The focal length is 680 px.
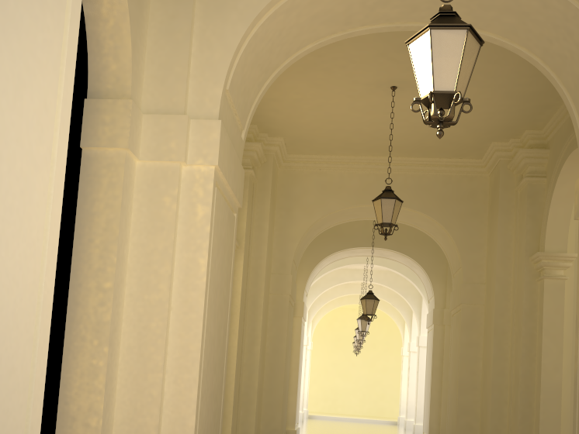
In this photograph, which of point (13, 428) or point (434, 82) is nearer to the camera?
point (13, 428)

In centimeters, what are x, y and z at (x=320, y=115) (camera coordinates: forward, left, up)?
(1290, -56, 183)

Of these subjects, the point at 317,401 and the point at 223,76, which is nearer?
the point at 223,76

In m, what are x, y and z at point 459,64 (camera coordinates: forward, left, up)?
(4.51, -1.06, 0.94)

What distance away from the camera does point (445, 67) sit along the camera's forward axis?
4523 mm

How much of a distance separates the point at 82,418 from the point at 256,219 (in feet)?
28.6

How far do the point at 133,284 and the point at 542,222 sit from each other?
881 centimetres

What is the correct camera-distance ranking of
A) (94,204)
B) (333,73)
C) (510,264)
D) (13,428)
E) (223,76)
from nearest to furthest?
(13,428)
(94,204)
(223,76)
(333,73)
(510,264)

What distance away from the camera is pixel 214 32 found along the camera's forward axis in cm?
661

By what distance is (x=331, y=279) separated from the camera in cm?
2817

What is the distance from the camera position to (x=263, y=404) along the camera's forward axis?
45.8 feet

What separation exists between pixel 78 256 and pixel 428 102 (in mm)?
3118

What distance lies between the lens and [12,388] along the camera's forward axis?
2533 mm

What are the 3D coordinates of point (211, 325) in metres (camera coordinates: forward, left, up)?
(6.33, 0.74, -1.02)

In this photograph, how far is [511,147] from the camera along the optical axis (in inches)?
537

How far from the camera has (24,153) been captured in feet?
8.73

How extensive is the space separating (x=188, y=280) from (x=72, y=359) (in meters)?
1.23

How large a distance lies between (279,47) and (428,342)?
45.2 ft

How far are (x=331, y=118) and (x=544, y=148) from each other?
3.99 metres

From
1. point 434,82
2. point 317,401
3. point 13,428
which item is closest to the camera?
point 13,428

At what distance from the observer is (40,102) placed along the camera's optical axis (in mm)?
2809

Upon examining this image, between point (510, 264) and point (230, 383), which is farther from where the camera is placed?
point (510, 264)

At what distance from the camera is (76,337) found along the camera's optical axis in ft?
18.3
